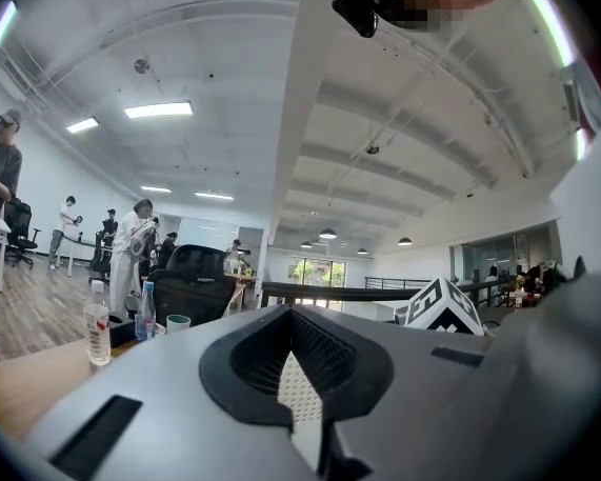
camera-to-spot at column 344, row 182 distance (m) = 4.44
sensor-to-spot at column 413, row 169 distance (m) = 3.54
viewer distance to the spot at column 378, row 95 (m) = 1.74
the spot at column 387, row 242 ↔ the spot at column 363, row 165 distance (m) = 4.16
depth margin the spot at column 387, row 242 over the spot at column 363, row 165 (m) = 2.95
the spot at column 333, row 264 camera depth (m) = 6.05
